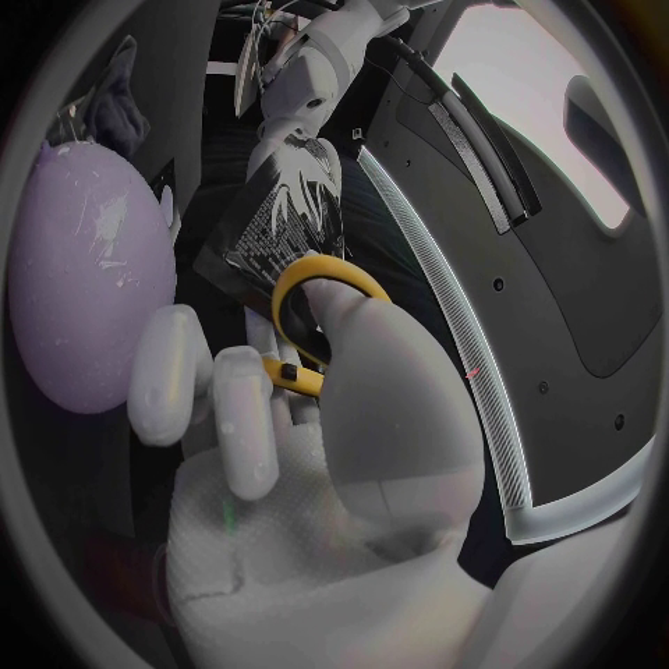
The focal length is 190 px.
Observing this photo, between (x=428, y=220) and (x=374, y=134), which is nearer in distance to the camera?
(x=428, y=220)

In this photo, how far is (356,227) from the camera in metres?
1.38

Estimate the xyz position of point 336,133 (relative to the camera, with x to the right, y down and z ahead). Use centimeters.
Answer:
(10.1, -224.4, 206.7)

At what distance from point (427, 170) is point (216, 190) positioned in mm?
1771

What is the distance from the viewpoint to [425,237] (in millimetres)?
1481

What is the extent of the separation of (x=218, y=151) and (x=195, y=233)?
1.05m

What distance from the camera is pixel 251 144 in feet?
4.71

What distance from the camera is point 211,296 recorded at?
0.67 meters

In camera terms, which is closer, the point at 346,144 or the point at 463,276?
the point at 463,276

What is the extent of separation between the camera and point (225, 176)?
3.451 feet

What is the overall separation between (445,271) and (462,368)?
636 millimetres

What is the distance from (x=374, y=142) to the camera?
6.596 ft

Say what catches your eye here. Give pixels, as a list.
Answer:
- packet (286, 225)
- balloon (84, 272)
- yellow handle (311, 314)

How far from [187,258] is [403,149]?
217.7 cm

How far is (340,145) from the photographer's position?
2.21 m

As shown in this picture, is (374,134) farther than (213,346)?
Yes

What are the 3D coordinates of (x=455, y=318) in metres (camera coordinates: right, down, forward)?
(0.974, -0.093, 1.271)

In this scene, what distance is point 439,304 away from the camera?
1.39 m
